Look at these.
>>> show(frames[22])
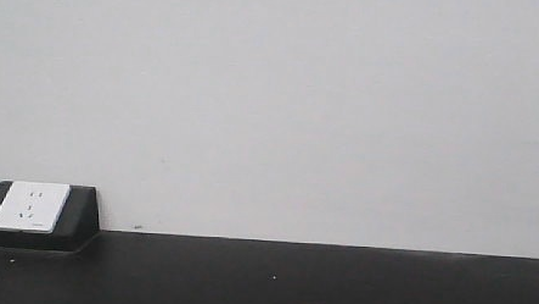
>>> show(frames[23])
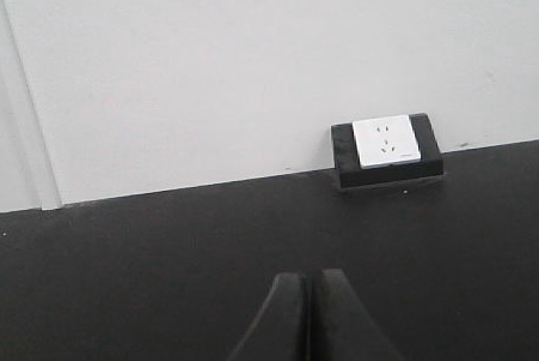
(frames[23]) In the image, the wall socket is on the right.
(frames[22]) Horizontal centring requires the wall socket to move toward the right.
